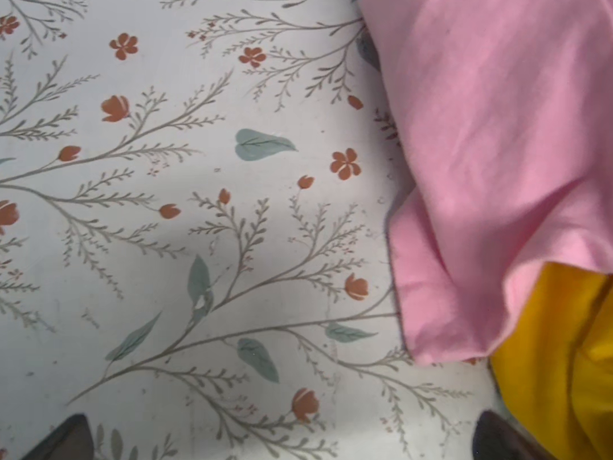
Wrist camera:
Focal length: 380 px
Which edge of the photo, right or left, is the pink cloth at (597, 17) farther from?
left
Compared with the spot now at the image centre, does the pink cloth at (597, 17) slip out of the picture later or earlier when the camera turns right?
later
